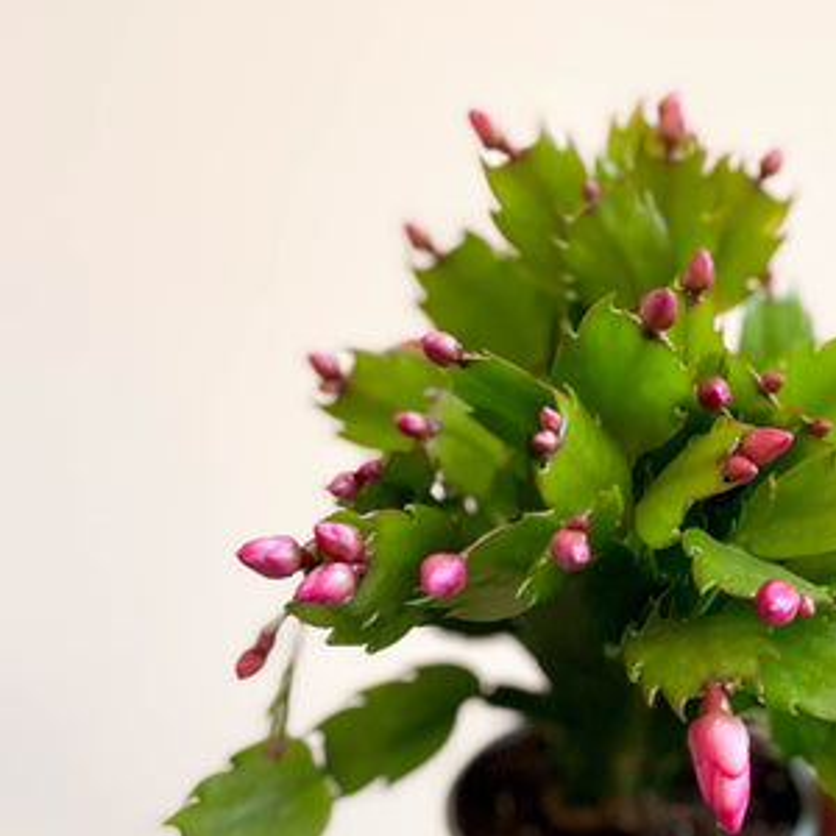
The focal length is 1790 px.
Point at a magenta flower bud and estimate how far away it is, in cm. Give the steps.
Location: (720, 759)
Endpoints: (709, 686), (731, 831)
Size in pixels = sqrt((731 - 709)^2 + (831 - 686)^2) = 147 px
True size ≈ 2.8 cm
Depth = focal length * true size / size in pixels = 1790 * 2.8 / 147 = 34.1 cm
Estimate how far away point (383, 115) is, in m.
0.563
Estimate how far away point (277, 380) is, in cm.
58.3
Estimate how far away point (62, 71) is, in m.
0.536
